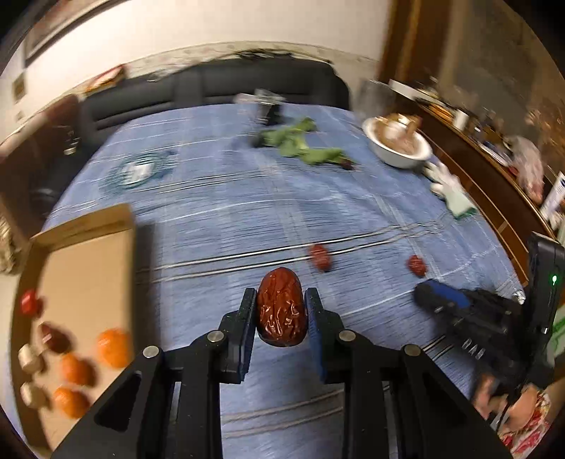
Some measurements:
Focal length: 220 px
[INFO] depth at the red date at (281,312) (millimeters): 101
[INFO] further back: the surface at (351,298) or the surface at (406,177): surface at (406,177)
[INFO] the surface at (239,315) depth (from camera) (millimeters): 93
